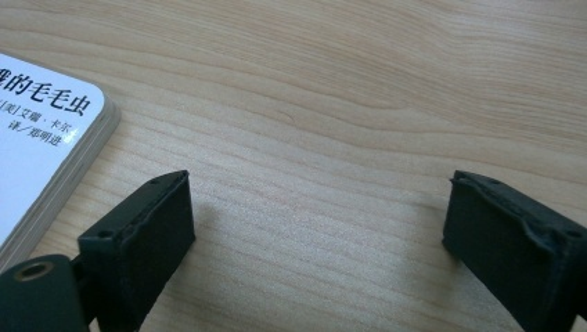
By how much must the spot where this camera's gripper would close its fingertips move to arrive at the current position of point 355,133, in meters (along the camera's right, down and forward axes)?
(0.015, -0.019, 0.001)

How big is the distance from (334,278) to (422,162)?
5.2 cm

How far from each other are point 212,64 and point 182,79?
0.047ft

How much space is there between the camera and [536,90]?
12.1 centimetres

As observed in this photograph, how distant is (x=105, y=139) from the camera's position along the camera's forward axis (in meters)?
0.113

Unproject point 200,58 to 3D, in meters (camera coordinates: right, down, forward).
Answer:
(-0.040, -0.046, 0.129)

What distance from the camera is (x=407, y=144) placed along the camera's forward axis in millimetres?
112

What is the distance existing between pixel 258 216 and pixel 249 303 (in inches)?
1.06

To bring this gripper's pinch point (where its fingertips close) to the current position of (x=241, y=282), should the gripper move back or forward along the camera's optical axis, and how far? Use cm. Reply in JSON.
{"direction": "back", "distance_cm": 1.9}

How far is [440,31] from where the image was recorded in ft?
0.439

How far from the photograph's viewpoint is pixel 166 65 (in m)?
0.128

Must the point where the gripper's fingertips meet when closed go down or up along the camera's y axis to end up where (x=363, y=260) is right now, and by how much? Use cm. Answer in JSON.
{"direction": "down", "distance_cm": 2.4}

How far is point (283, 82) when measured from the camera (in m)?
0.124

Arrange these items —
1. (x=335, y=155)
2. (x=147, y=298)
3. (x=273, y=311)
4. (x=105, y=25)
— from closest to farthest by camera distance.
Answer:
(x=147, y=298) → (x=273, y=311) → (x=335, y=155) → (x=105, y=25)

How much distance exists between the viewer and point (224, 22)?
138mm

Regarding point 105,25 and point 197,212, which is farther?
point 105,25

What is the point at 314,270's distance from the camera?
0.095 m

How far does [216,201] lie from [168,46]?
0.251ft

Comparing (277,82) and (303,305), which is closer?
(303,305)

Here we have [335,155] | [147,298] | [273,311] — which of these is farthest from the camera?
[335,155]

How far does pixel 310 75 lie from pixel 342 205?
0.056 m

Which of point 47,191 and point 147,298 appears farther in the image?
point 47,191

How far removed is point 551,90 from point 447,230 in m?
0.080

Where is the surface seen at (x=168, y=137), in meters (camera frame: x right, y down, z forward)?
(-0.047, -0.011, 0.114)

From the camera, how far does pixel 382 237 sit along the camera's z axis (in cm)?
9.8

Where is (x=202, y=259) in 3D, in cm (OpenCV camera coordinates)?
(-2.9, 3.0, 9.7)

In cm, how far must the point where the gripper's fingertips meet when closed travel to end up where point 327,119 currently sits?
2.5
